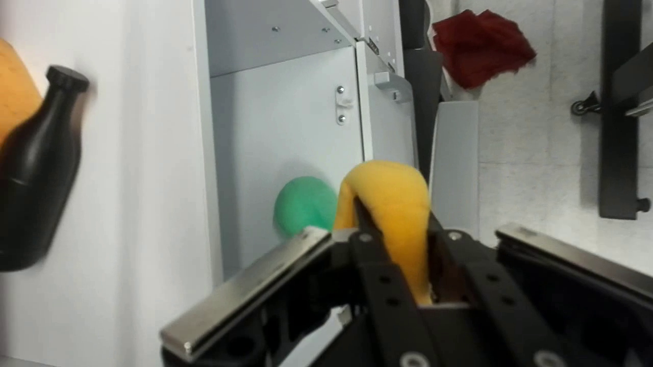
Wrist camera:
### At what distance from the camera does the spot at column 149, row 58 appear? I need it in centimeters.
Somewhere near 18.3 cm.

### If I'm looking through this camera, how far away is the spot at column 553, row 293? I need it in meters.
Around 0.113 m.

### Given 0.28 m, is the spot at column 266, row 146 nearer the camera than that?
No

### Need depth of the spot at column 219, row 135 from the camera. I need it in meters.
Depth: 0.462 m.

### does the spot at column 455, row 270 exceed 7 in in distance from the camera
No

